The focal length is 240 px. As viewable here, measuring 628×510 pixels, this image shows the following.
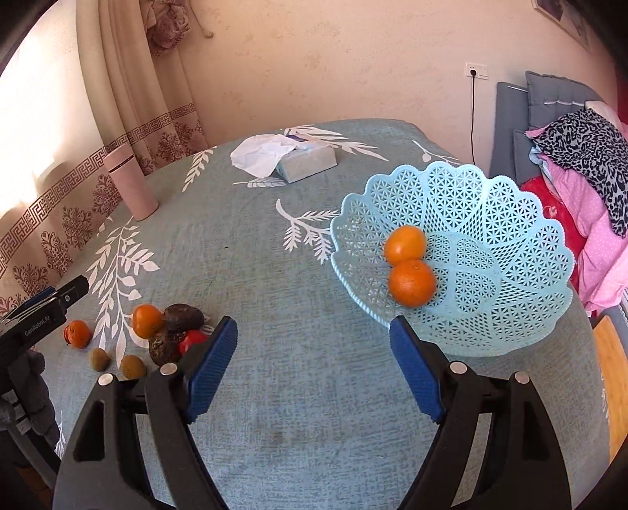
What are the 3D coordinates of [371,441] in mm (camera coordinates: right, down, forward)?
(38, 117, 117)

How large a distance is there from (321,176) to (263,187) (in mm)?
93

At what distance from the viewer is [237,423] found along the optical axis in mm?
139

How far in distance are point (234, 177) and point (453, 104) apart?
50.27 inches

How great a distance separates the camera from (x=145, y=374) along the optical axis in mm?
171

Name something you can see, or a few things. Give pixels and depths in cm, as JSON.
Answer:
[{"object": "tabletop", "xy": [274, 274], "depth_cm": 24.0}, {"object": "basket", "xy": [510, 243], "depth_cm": 18.1}]

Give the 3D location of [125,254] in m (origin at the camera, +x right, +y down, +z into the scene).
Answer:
(-0.316, -0.004, 0.322)

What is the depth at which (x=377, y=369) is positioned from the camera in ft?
0.511

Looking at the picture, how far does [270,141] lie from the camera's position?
364 millimetres

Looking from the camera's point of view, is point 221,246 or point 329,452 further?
point 221,246

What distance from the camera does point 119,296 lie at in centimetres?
25.7

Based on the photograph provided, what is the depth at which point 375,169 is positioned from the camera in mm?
355

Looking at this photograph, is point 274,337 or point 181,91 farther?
point 181,91

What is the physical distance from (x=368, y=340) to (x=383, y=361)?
2.1 cm

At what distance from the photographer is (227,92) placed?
3.067 feet

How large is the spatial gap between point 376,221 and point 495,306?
0.142m

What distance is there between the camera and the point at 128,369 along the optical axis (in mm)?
158

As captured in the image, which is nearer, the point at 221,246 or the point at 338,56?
the point at 221,246
